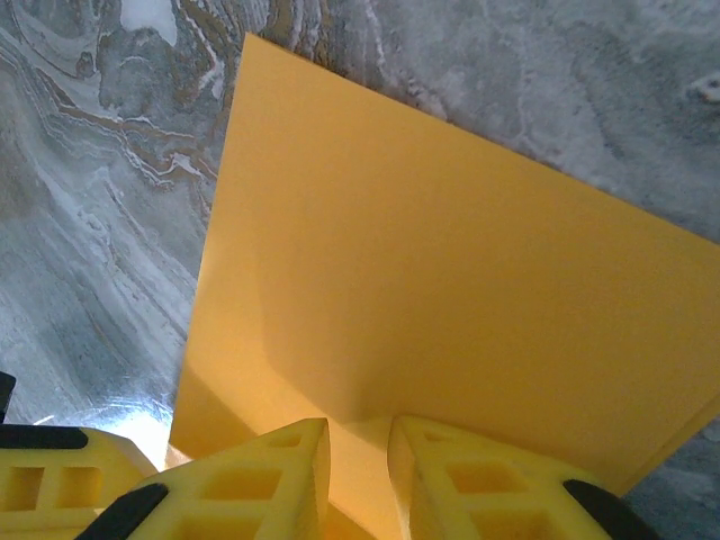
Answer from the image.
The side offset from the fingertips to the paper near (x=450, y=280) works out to 0.014 m right.
